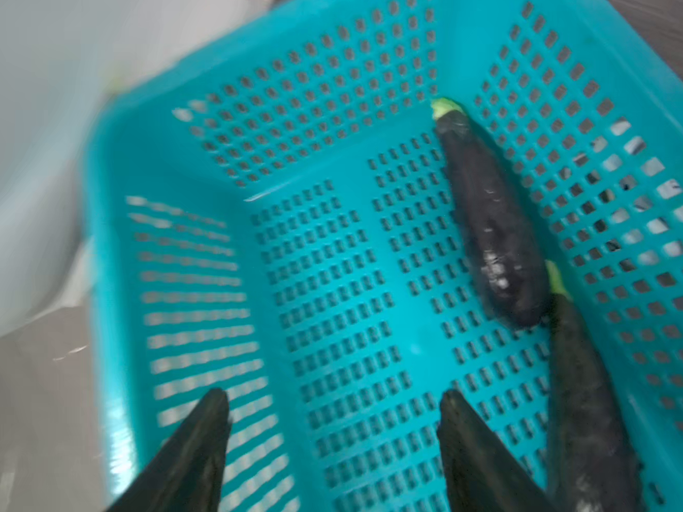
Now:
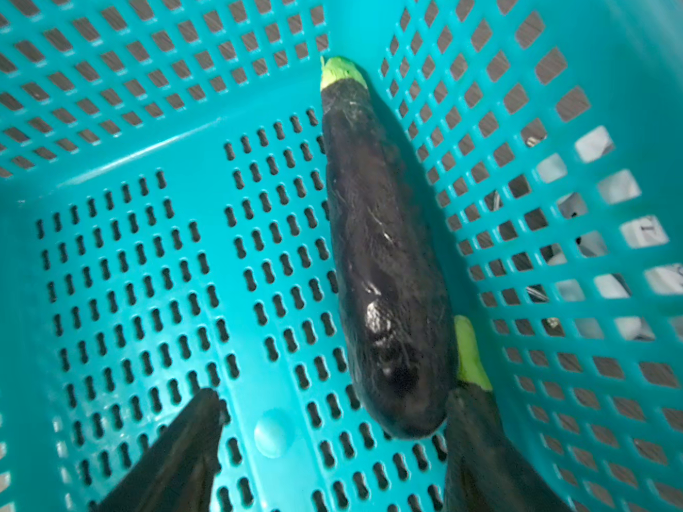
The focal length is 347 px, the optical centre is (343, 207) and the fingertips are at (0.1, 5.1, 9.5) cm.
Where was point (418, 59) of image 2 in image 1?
[504, 92]
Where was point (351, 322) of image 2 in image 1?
[472, 258]
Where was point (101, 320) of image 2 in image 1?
[299, 274]
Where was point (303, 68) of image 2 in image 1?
[419, 107]
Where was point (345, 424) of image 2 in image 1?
[469, 336]
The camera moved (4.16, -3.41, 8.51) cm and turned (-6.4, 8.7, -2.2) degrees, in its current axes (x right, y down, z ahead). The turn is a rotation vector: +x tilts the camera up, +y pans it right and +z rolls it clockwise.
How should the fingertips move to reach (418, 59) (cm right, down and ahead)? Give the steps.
Same point in image 1: (504, 92)
Lens distortion: small
Without the rotation = (504, 92) rotated by (6.4, -8.7, 2.2) degrees = (454, 61)
Shift in x = 454 − 418 = 36 px
Pixels from centre = 454 − 343 = 111 px
Depth = (focal length × move right − pixels from centre × move ahead) ÷ shift = (347 × 4.16 − 111 × 8.51) ÷ 36 = (1443.52 − 944.61) ÷ 36 = 498.91 ÷ 36 = 13.9 cm
Right of the camera ≈ 3.0 cm
Down from the camera ≈ -5.5 cm
From the fingertips = (right, down, depth) − fingertips = (3.0, -5.5, 13.9) − (0.1, 5.1, 9.5) = (2.9, -10.6, 4.4) cm
If I closed now, would that point be between the fingertips? no
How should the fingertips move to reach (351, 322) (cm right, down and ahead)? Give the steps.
Same point in image 1: (472, 258)
Lens distortion: small
Without the rotation = (472, 258) rotated by (6.4, -8.7, 2.2) degrees = (413, 221)
Shift in y = 221 − 322 = -101 px
Pixels from centre = 221 − 207 = 14 px
Depth = (focal length × move down − pixels from centre × move ahead) ÷ shift = (347 × (-3.41) − 14 × 8.51) ÷ (-101) = (-1183.27 − 119.14) ÷ (-101) = -1302.41 ÷ (-101) = 12.9 cm
Right of the camera ≈ 0.3 cm
Down from the camera ≈ 4.0 cm
From the fingertips = (right, down, depth) − fingertips = (0.3, 4.0, 12.9) − (0.1, 5.1, 9.5) = (0.2, -1.1, 3.4) cm
If I closed now, would that point be between the fingertips? no
